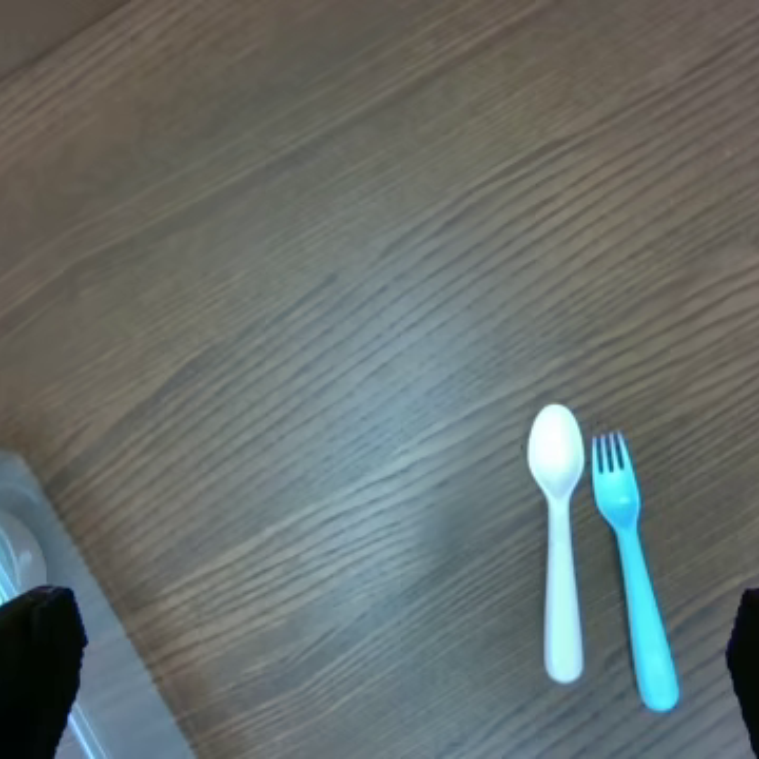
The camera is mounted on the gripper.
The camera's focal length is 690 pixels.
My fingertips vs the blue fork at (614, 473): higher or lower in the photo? The fingertips are lower in the photo.
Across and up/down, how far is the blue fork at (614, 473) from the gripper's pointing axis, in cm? The sideways and vertical offset from the gripper's axis to the blue fork at (614, 473) is 12.7 cm right and 14.7 cm down.
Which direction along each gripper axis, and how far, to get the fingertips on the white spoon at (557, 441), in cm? The gripper should go 9.4 cm right, 13.2 cm down and 28.1 cm forward.
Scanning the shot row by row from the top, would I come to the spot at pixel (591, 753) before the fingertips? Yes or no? No.
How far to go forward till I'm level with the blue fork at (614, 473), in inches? Roughly 10.7 in ahead of the tips.
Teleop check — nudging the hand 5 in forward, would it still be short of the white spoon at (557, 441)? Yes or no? yes
